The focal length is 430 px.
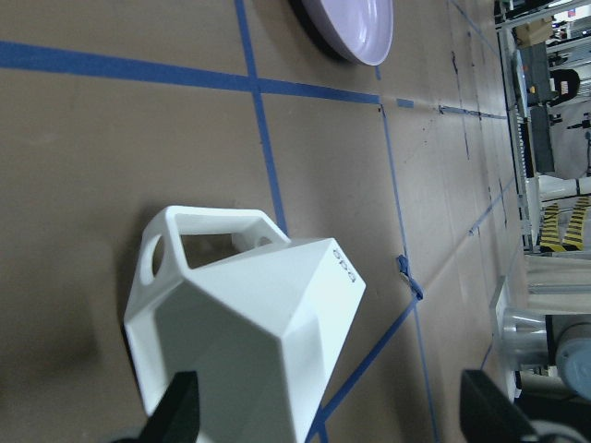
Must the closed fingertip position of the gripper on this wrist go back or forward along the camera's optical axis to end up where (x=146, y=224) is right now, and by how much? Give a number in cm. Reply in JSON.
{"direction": "forward", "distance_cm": 3.6}

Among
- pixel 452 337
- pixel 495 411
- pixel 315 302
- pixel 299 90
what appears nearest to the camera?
pixel 495 411

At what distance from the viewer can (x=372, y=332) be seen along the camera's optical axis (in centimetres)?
39.7

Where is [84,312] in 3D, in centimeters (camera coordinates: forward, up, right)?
(16.8, -3.6, -8.4)

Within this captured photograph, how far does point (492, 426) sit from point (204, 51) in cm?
22.4

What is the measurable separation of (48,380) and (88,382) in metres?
0.016

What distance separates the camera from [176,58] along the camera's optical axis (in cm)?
22.3

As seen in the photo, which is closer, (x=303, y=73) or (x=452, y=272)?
(x=303, y=73)

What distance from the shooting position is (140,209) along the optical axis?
0.195 metres

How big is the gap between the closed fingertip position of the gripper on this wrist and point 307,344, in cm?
1.4

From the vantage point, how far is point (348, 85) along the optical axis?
0.403 metres

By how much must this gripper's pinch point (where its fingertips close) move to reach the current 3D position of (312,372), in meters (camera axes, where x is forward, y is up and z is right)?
(0.003, 0.000, -0.007)

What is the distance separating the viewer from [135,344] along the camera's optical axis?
0.178 metres

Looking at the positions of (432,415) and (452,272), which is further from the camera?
(452,272)

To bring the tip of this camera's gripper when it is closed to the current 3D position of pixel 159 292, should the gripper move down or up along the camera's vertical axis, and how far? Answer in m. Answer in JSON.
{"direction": "up", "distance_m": 0.031}

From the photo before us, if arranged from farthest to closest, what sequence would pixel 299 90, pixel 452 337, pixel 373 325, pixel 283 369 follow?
pixel 452 337
pixel 373 325
pixel 299 90
pixel 283 369

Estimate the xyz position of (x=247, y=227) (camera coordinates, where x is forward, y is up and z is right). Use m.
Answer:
(0.238, -0.004, -0.029)

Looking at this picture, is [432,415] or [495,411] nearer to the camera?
[495,411]

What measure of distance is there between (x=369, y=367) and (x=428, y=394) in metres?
0.179

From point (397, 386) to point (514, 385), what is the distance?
0.740m

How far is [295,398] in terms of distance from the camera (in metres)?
0.149

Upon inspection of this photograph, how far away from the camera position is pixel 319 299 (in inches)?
7.27

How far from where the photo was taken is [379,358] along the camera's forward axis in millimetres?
403

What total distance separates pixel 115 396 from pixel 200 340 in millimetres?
49

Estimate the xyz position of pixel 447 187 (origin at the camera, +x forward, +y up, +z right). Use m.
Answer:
(0.697, 0.054, 0.241)

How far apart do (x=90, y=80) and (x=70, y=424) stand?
0.449 feet

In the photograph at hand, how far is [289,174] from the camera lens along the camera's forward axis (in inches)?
11.91
